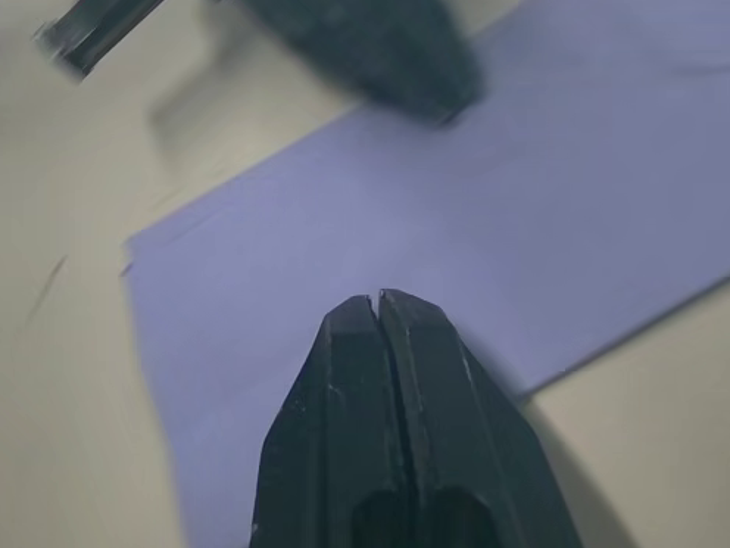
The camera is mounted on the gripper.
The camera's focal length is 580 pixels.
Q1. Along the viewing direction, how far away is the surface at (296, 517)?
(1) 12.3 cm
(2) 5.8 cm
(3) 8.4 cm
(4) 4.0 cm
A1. 2

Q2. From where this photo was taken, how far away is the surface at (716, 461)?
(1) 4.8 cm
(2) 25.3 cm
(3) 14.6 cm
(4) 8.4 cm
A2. 4

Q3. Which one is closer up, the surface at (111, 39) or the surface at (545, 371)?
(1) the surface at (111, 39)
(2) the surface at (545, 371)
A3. 2

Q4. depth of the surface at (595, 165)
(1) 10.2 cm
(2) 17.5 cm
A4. 1

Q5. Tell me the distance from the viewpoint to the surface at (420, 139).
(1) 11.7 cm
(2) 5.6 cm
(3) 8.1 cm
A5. 1

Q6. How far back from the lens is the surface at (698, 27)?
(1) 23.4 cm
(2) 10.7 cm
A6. 2

